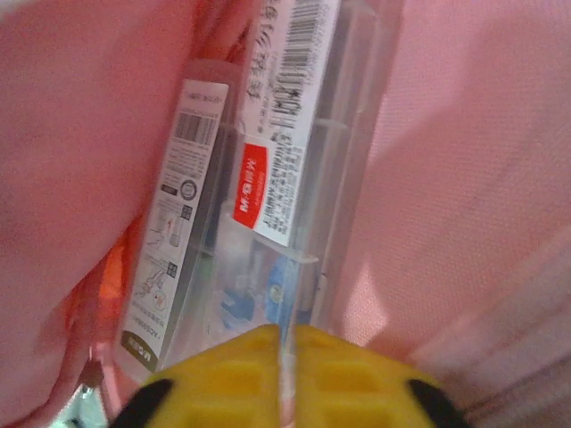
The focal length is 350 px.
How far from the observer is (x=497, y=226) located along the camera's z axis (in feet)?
0.264

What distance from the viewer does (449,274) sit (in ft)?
0.286

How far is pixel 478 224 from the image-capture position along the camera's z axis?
0.272 feet

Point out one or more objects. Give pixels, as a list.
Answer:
- narrower white label (174, 232)
- red-and-white barcode label (268, 178)
- clear plastic packet (323, 169)

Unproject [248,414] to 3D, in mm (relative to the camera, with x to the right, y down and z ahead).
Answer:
(-7, 37, 63)

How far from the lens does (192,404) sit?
0.064 meters

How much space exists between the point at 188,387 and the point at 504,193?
80mm

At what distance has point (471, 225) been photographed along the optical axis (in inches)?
3.30

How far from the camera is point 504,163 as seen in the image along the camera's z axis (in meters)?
0.080

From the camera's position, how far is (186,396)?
6.6cm

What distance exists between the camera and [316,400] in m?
0.066

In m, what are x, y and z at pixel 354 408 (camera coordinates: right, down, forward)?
(0.012, 0.037, 0.064)
